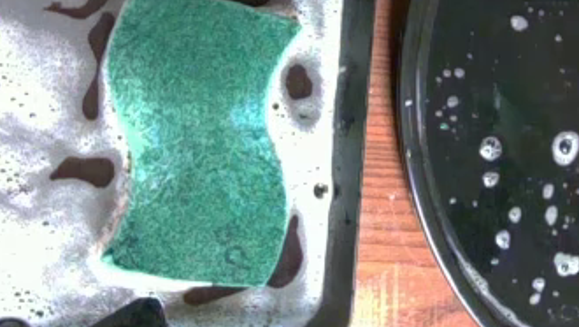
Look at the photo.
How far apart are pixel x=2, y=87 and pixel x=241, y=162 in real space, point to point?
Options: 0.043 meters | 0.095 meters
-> 0.095 meters
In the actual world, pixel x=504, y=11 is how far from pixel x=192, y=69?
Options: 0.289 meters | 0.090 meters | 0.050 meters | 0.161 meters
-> 0.161 meters
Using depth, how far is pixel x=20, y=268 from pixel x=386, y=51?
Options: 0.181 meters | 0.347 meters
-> 0.181 meters
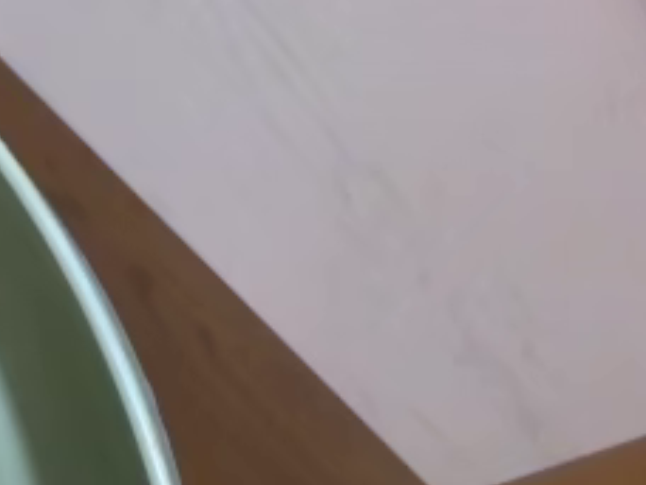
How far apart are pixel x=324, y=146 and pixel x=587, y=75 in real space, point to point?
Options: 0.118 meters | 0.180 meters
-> 0.180 meters
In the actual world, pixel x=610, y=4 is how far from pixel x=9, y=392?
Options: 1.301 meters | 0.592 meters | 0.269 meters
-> 0.592 meters
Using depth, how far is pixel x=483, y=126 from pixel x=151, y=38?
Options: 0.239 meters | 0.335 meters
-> 0.239 meters
